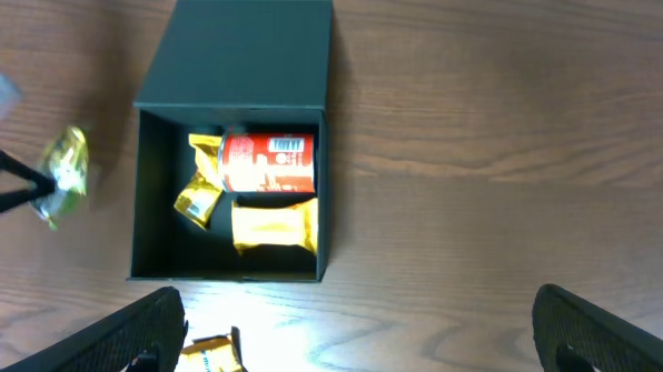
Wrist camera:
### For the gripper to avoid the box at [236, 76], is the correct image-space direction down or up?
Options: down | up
down

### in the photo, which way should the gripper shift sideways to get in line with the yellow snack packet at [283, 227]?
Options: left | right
left

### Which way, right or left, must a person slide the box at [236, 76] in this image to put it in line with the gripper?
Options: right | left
right

